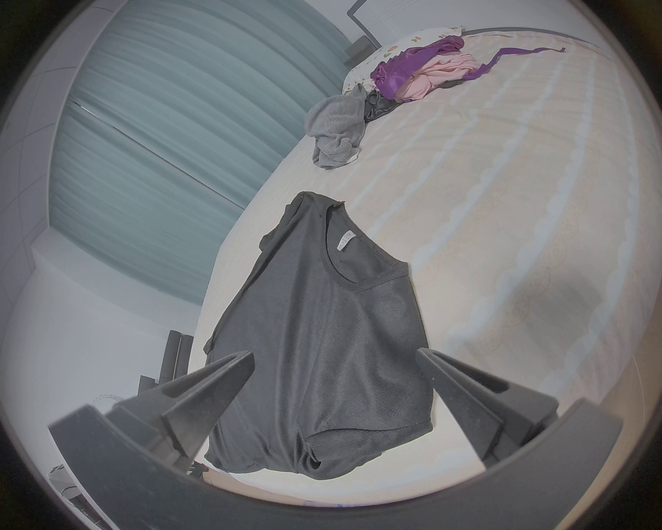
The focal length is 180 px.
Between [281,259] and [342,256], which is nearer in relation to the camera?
[342,256]

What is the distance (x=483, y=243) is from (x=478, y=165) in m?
0.10

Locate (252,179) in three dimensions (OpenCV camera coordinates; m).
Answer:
(-0.673, -0.741, 1.378)

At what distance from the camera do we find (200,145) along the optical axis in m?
1.05

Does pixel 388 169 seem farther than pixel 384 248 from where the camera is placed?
Yes

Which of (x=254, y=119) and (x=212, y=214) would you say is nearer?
(x=254, y=119)

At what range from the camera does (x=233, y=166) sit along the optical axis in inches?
49.57

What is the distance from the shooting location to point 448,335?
4.64 inches

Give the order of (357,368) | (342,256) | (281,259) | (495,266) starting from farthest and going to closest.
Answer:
(281,259) → (342,256) → (357,368) → (495,266)

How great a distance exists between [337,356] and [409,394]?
0.08 metres

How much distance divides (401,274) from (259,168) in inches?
62.30

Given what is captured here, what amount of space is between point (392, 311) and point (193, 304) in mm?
2809

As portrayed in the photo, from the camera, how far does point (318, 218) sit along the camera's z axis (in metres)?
0.33

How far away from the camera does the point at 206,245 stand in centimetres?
163.4

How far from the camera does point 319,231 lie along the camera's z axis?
30.6 centimetres

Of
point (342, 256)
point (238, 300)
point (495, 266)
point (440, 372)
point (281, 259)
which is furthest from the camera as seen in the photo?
point (238, 300)

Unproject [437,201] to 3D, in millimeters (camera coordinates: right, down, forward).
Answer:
(118, -70, 173)

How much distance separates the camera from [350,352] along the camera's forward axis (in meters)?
0.16

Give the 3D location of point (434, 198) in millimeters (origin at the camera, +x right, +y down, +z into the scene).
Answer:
(117, -75, 176)

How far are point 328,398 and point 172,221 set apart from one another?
202.9 cm

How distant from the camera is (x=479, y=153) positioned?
5.88 inches

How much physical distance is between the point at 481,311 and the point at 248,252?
0.63 meters

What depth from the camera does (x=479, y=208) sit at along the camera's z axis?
0.14 meters
